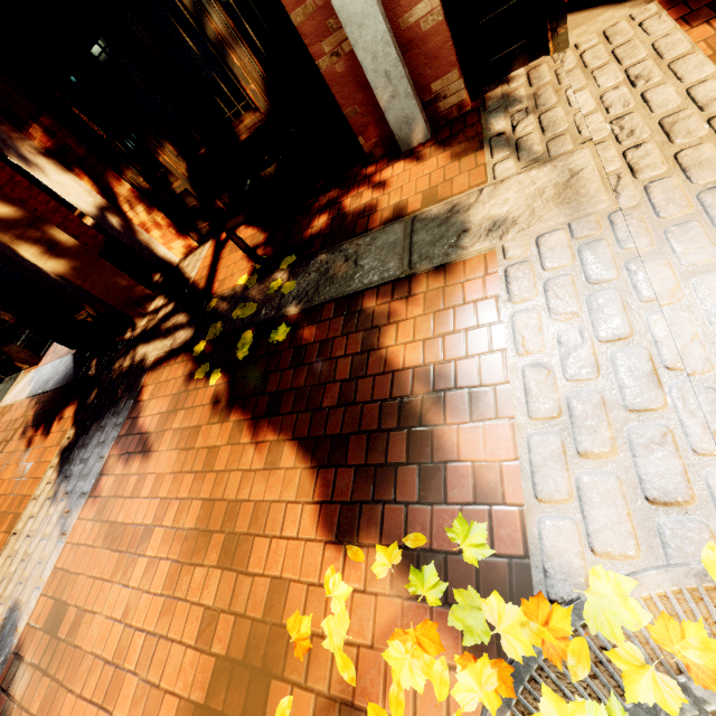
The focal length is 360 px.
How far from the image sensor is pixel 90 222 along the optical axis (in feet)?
41.8

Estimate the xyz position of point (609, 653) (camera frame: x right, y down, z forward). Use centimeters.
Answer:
(79, 93, 112)

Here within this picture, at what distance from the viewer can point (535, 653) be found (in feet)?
3.96

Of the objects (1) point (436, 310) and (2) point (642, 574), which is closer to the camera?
(2) point (642, 574)

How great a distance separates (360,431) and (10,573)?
3.80m

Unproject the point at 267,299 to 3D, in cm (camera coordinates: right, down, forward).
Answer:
(-85, -56, 340)

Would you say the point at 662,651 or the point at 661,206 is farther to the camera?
the point at 661,206

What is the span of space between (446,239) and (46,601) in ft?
13.8

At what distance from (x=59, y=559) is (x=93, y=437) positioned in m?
1.21

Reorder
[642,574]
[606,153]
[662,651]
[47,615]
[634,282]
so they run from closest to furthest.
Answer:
1. [662,651]
2. [642,574]
3. [634,282]
4. [606,153]
5. [47,615]

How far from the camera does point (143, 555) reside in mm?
2547

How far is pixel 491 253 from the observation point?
7.41 ft

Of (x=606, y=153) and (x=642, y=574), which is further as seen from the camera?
(x=606, y=153)

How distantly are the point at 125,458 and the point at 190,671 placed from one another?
206 centimetres

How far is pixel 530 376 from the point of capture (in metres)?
1.71

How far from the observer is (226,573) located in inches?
82.0

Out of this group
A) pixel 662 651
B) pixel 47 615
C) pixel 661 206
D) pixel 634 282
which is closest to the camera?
pixel 662 651

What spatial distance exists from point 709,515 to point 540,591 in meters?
0.60

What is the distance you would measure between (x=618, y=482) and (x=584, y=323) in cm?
73

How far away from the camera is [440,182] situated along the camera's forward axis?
9.64 ft

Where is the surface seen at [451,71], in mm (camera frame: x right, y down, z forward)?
(796, -2444, 3049)

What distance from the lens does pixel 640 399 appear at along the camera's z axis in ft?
4.69

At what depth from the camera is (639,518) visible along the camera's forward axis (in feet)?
4.11
